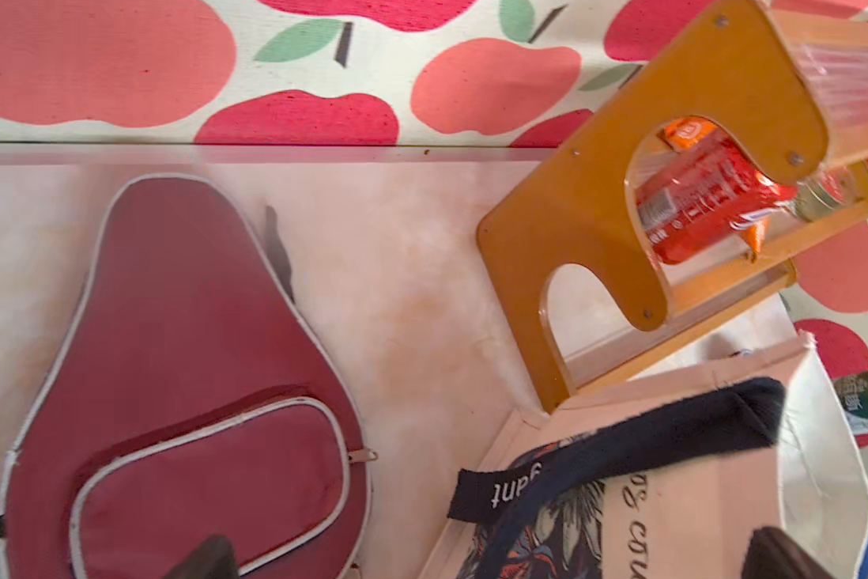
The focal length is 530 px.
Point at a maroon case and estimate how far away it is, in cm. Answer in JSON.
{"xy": [186, 365], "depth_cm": 33.0}
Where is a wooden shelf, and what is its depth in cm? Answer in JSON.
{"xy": [571, 219], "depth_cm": 42.7}
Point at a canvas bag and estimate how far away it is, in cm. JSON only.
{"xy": [679, 530], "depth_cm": 25.9}
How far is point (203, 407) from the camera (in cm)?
32.5
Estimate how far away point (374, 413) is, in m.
0.42
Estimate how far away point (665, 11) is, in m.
0.52
